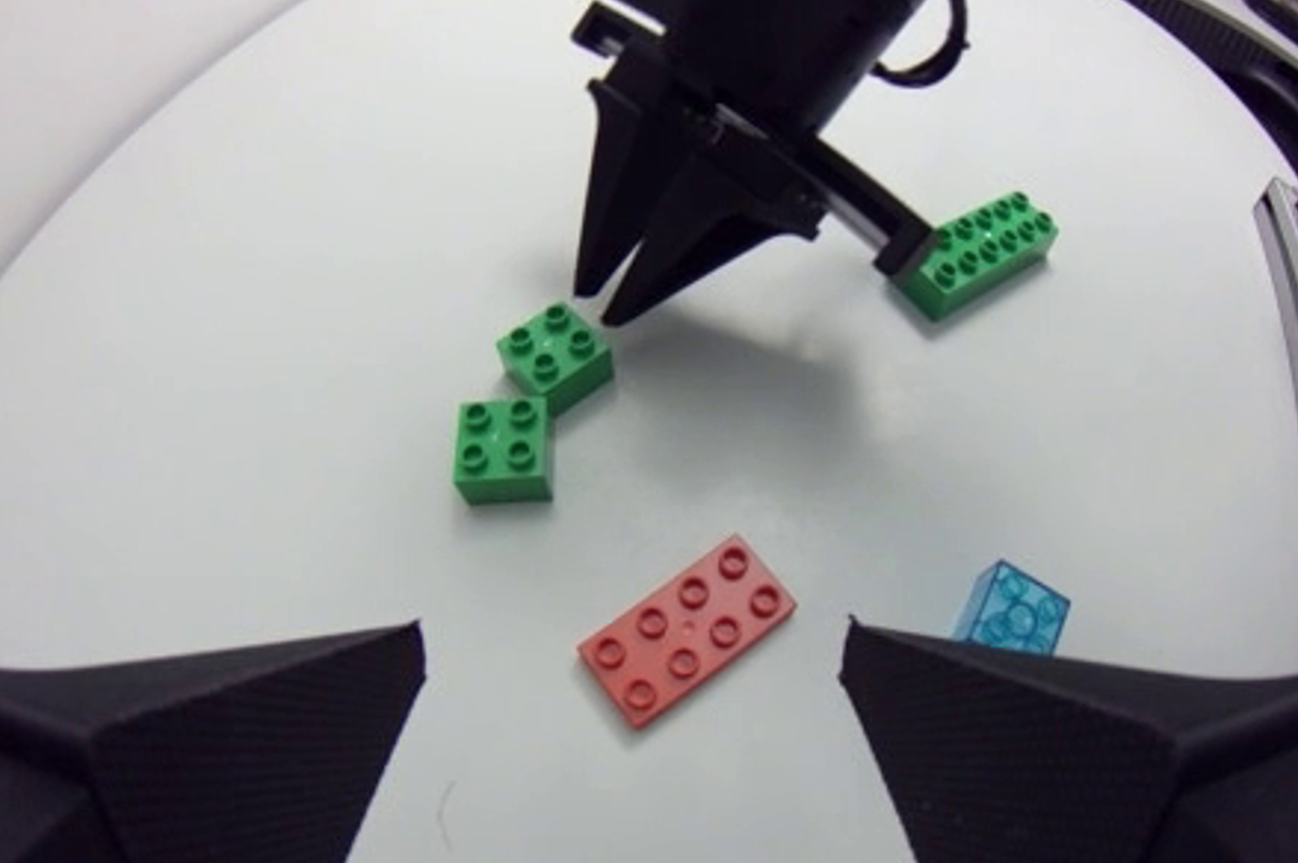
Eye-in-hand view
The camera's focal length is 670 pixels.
In terms of width, is the red brick at pixel column 684, row 628 larger than 20 mm? yep
Which way, up or down in the image, would the red brick at pixel column 684, row 628 have to slide to end up at the small green bricks? up
